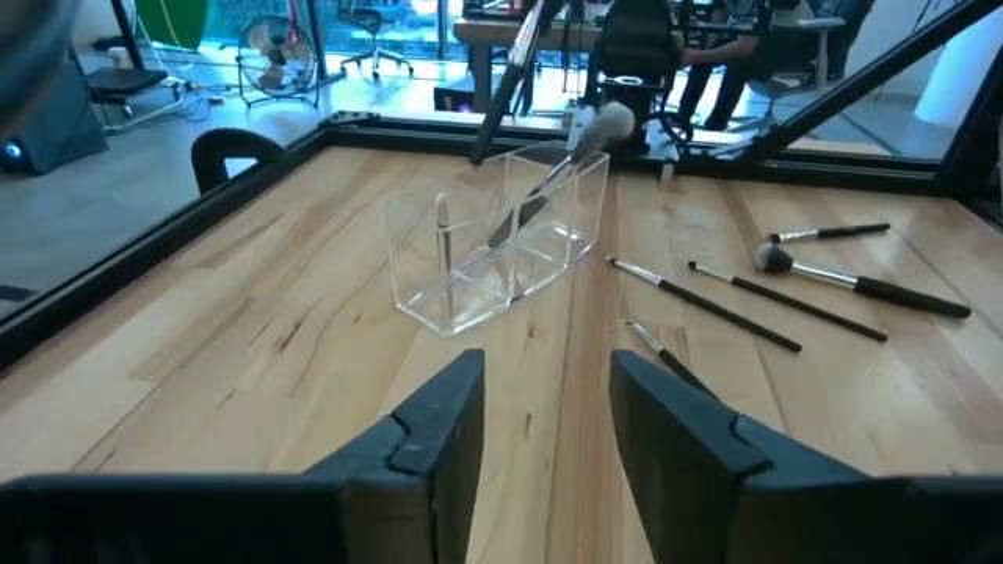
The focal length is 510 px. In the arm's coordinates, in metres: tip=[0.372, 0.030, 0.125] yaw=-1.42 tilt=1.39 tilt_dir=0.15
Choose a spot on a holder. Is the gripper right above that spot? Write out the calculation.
Holder: at (464, 276)
Where the gripper would land: below the picture
Error right in the picture: about -0.044 m
Error up in the picture: about 0.258 m
Picture right, in the arm's axes = (cos(yaw), sin(yaw)) = (cos(-1.42), sin(-1.42)) = (0.150, -0.989)
Picture up, in the arm's axes = (-sin(yaw), cos(yaw)) = (0.989, 0.150)
Move = error right * picture right + error up * picture up = -0.044 * (0.150, -0.989) + 0.258 * (0.989, 0.150) = (0.249, 0.082) m
Target = tip + move = (0.372, 0.030) + (0.249, 0.082) = (0.621, 0.112) m
Length of the move = sqrt(0.249^2 + 0.082^2) = 0.262 m
Lined up (within 0.02 m)? 0.262 >= 0.02, so no
